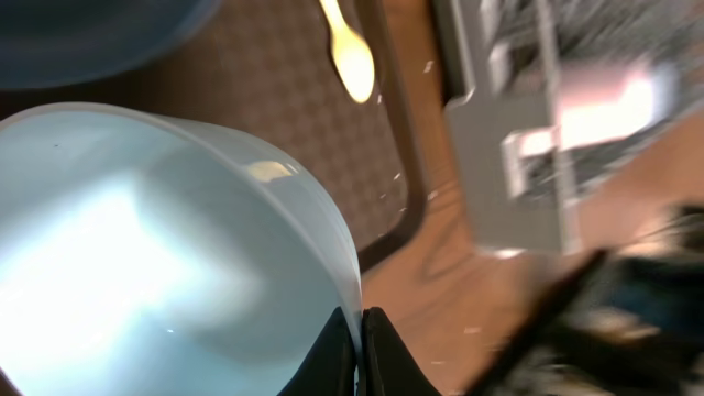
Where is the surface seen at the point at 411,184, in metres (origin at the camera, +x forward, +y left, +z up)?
(0.311, -0.050, 0.012)

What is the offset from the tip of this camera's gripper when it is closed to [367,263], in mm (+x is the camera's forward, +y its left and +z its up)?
(193, -12, -19)

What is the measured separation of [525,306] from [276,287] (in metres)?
0.409

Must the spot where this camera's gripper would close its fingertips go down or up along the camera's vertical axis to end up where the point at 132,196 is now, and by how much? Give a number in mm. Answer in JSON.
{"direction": "up", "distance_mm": 34}

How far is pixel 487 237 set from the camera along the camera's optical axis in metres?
0.356

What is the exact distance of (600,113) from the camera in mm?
270

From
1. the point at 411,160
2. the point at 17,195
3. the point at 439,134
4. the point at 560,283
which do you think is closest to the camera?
the point at 17,195

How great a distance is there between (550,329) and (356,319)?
18.12 inches

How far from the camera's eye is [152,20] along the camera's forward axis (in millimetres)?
177

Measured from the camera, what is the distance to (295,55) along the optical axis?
9.85 inches

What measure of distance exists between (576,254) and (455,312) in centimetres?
26.1

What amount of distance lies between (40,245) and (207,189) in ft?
0.173

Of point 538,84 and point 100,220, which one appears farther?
point 538,84

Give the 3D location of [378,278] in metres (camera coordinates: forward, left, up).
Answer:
(0.309, -0.021, -0.069)

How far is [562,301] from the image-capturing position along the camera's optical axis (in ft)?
1.591

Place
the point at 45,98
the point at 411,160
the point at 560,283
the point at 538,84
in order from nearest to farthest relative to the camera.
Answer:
1. the point at 45,98
2. the point at 538,84
3. the point at 411,160
4. the point at 560,283

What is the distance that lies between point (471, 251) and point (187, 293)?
30.4 cm

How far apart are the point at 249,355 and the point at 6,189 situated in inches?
3.60

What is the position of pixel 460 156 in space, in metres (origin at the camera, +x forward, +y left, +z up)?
(0.341, -0.101, 0.040)

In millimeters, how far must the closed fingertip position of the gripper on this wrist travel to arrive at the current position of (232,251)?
59

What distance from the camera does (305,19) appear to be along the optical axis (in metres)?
0.252

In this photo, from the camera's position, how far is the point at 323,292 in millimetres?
124

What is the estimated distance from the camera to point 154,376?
129mm

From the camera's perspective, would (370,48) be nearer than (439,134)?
Yes

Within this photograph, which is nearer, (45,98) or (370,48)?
(45,98)

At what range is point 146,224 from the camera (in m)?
0.130

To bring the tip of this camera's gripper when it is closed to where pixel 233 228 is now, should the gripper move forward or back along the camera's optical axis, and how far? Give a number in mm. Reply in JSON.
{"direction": "forward", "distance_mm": 34}
